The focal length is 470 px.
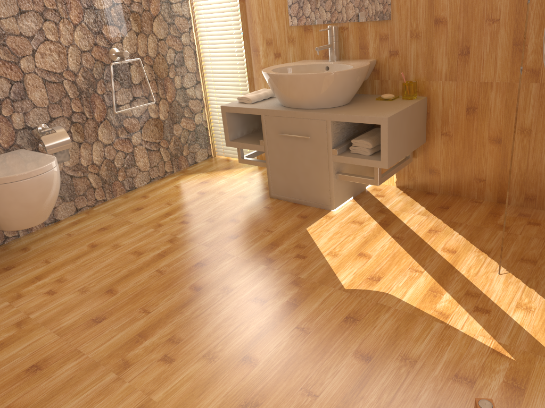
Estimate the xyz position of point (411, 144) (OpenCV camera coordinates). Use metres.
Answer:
(0.76, -0.33, 2.58)

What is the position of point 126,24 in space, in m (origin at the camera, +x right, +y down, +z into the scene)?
(-0.95, -1.17, 3.07)

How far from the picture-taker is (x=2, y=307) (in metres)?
2.12

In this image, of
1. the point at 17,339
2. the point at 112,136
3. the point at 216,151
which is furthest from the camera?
the point at 216,151

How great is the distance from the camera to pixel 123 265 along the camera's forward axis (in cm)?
236

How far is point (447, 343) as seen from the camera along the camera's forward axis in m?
1.63

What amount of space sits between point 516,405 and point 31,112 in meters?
2.71

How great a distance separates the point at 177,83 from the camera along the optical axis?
11.4ft

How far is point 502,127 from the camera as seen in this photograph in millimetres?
2456

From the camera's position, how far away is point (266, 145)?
112 inches

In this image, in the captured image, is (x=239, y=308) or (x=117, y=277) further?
(x=117, y=277)

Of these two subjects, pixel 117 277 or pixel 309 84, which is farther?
pixel 309 84

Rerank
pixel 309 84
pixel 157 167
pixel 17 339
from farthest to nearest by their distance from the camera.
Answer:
pixel 157 167, pixel 309 84, pixel 17 339

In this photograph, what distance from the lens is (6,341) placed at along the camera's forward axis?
188 centimetres

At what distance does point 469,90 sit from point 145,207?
2039 millimetres

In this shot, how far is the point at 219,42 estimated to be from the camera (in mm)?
3453

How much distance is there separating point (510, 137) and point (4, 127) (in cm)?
272

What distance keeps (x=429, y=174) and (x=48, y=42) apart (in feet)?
7.68

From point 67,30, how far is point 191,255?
1.56 m

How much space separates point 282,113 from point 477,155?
110 cm

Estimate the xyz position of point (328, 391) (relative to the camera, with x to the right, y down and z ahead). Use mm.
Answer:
(175, 590, 1484)

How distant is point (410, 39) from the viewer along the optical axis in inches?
102

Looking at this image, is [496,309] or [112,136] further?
[112,136]
